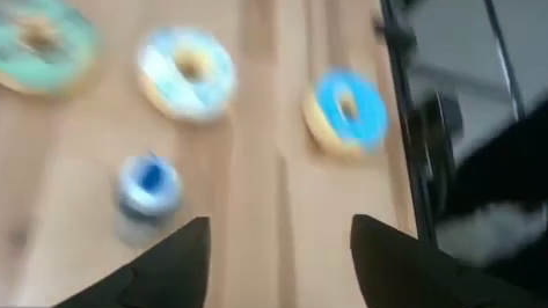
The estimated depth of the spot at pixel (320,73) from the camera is 15.7 inches.
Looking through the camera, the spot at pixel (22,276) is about 9.0 inches away.
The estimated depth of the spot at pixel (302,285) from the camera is 11.8 inches.
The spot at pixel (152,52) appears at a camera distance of 11.8 inches.
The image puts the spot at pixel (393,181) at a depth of 14.8 inches.
